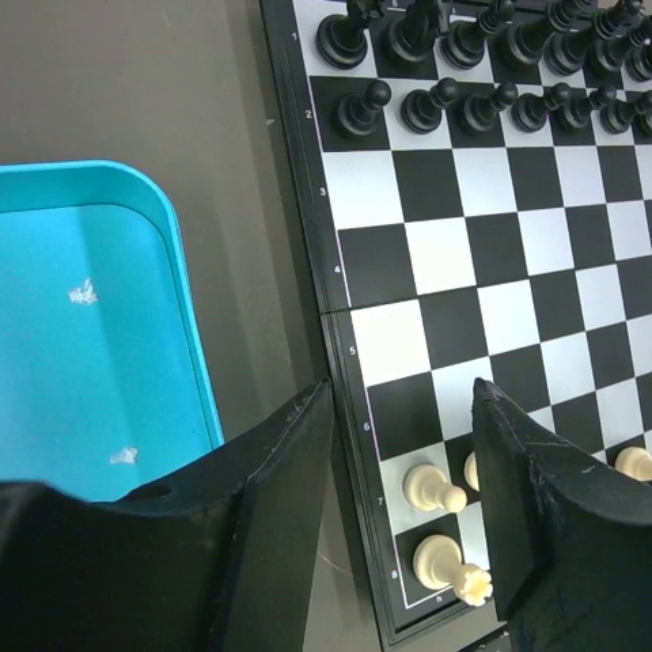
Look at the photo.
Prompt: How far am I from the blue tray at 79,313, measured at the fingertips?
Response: 14.2 cm

